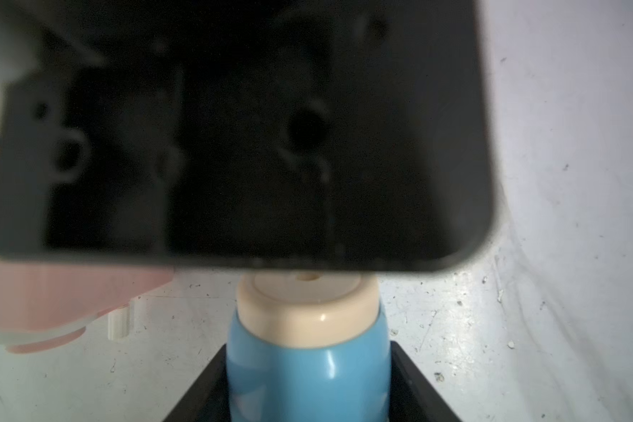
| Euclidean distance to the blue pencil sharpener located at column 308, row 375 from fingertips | 0.036m |
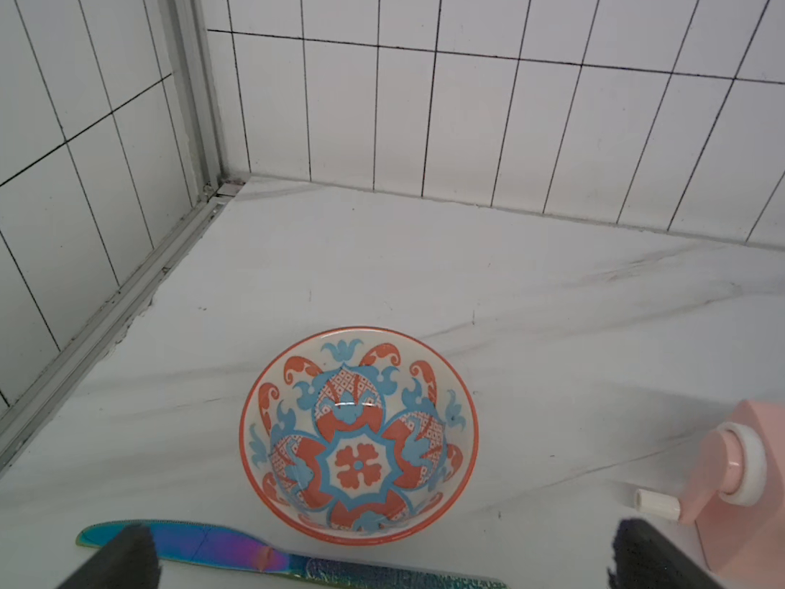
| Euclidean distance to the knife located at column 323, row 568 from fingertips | 0.169m |
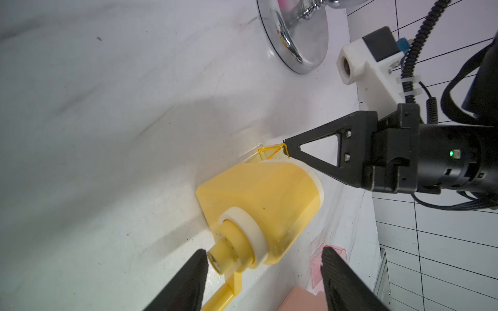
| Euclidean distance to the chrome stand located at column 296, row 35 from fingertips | 0.251m |
